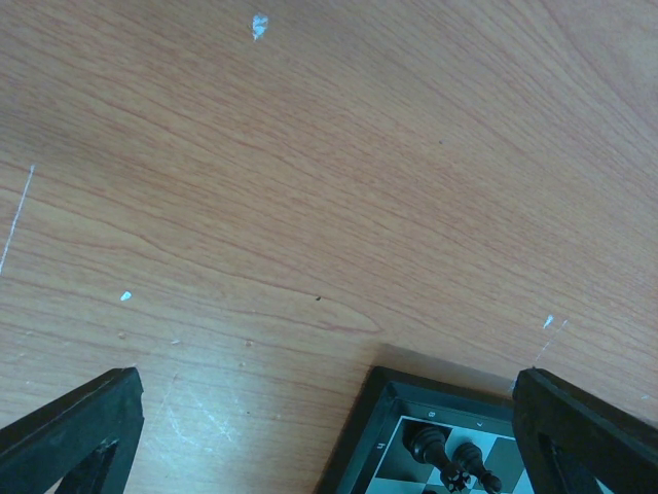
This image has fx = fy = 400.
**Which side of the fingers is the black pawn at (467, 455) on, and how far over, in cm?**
It comes to 6.8 centimeters to the right.

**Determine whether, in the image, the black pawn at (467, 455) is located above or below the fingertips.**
In the image, the black pawn at (467, 455) is below the fingertips.

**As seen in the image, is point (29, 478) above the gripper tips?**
No.

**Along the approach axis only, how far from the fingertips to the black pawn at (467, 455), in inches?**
Roughly 2.5 inches.

